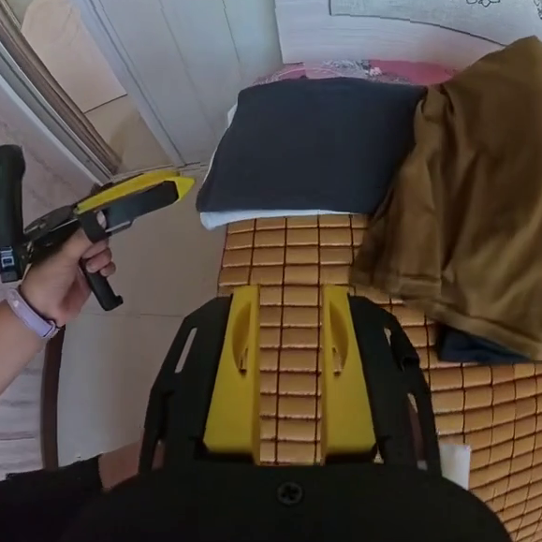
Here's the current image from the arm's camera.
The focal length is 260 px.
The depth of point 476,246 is 20 centimeters.
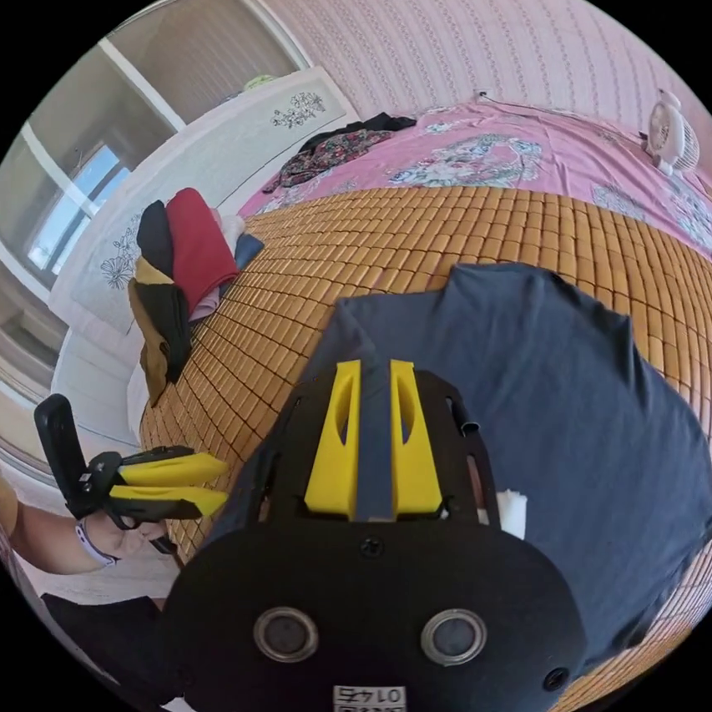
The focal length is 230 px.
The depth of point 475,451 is 7 centimeters.
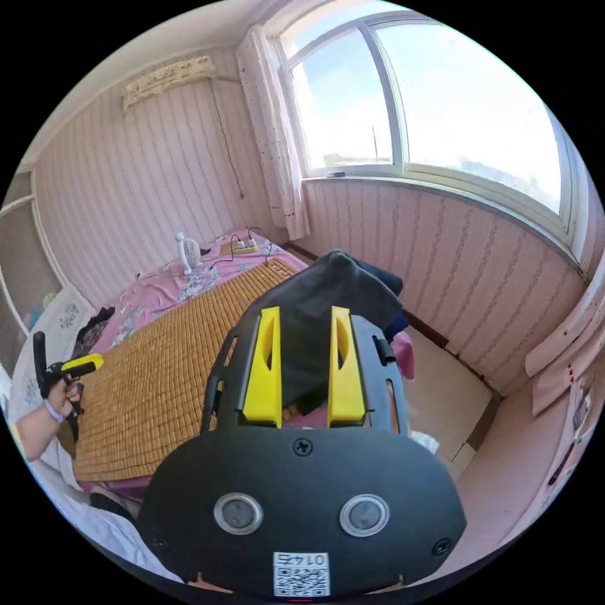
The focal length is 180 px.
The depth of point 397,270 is 109 centimeters.
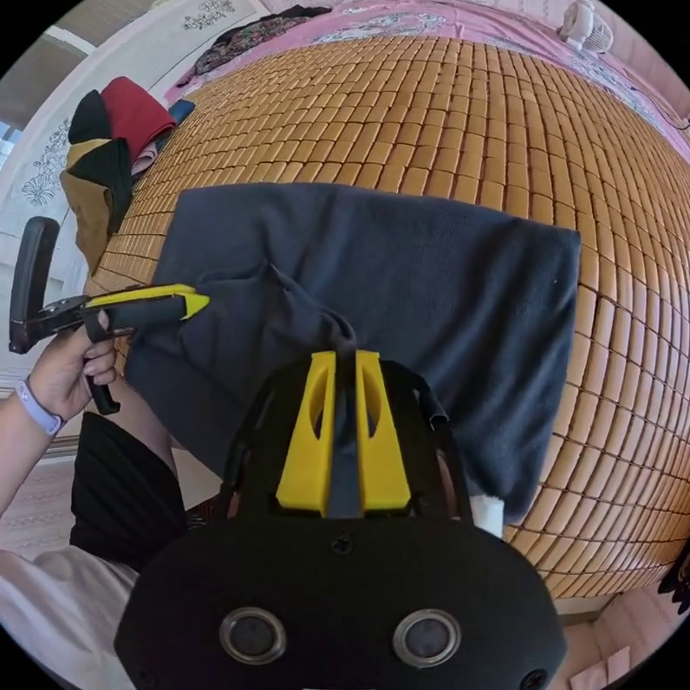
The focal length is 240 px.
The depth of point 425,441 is 7 centimeters.
